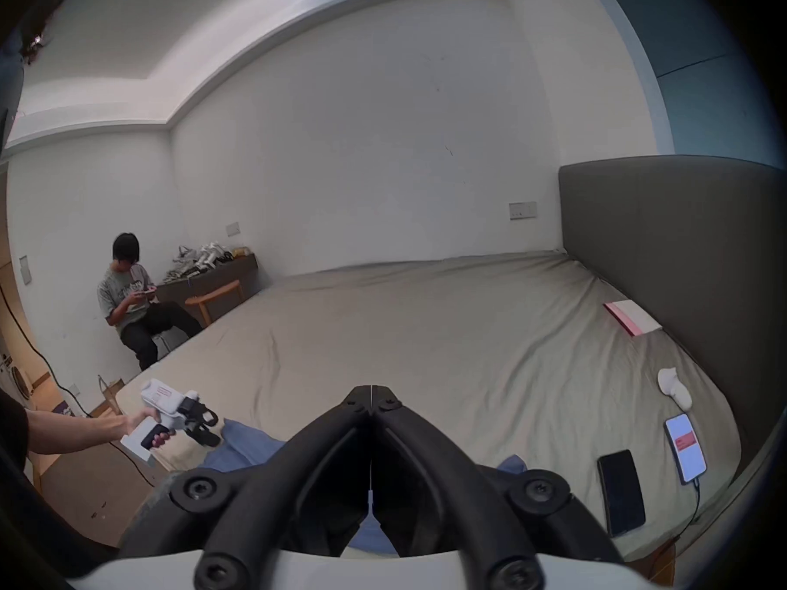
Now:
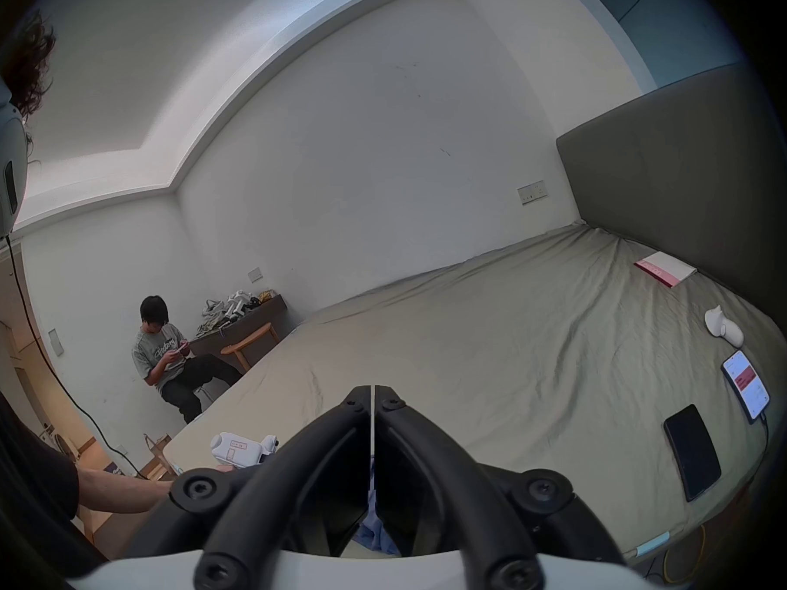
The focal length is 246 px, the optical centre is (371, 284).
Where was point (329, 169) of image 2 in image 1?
[330, 140]
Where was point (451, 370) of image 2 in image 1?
[408, 363]
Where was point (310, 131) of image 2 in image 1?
[321, 98]
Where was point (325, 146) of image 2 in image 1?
[331, 116]
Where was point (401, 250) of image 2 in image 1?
[382, 235]
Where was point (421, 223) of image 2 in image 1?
[408, 214]
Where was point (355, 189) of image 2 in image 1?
[351, 165]
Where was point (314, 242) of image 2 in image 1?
[298, 209]
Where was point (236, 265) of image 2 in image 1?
[216, 216]
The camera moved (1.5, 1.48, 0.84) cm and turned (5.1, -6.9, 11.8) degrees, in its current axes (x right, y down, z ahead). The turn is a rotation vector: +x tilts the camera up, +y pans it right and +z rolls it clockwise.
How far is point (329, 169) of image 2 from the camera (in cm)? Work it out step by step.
Match in image 1: (330, 140)
Lens distortion: too large to triangulate
Depth ≈ 151.9 cm
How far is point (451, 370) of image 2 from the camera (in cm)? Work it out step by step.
Match in image 1: (408, 363)
Lens distortion: small
With the camera's turn undone = (408, 363) rotated by (-5.1, 6.9, -11.8) degrees = (459, 378)
Shift in x = 459 − 451 = 8 px, too small to triangulate
Depth ≈ 59.9 cm
